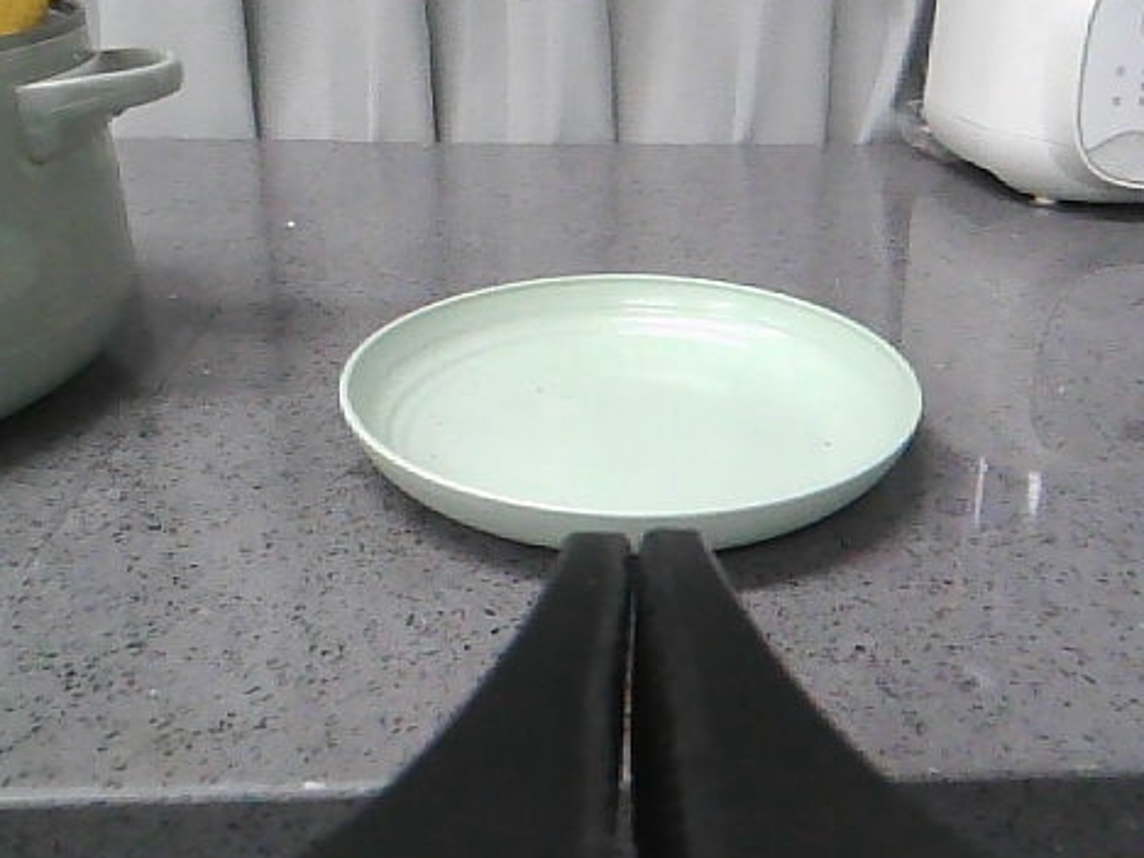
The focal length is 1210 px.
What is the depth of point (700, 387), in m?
0.461
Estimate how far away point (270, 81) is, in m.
0.861
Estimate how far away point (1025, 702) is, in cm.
31.1
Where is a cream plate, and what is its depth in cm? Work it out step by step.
Pixel: (543, 411)
Opposite edges: (343, 410), (920, 410)
Size in pixels = 920 - 343 = 577 px
Physical size ≈ 19.0 cm
Depth = focal length * physical size / size in pixels = 1210 * 19.0 / 577 = 39.8 cm
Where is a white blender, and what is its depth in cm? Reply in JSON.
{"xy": [1135, 33], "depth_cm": 66.3}
